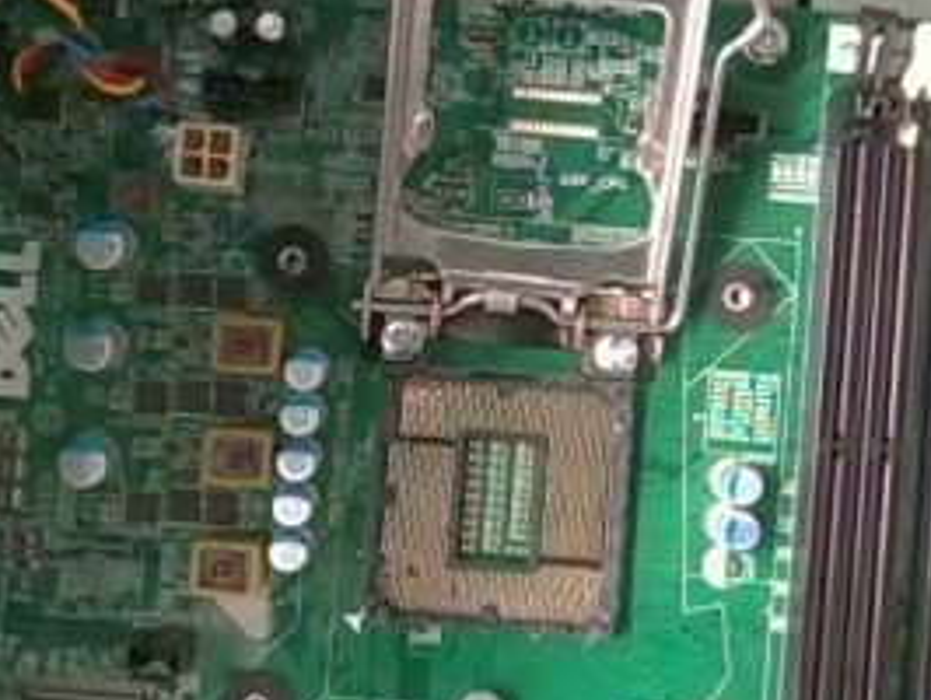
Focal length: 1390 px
Question: If the two vertical halves of the frame changed places, would the part of the green motherboard at x=131, y=547 be found to the left of the centre line?
Answer: no

Question: With x increasing rightward, is the step dx from the image centre to the green motherboard at x=131, y=547 positive?
Answer: no

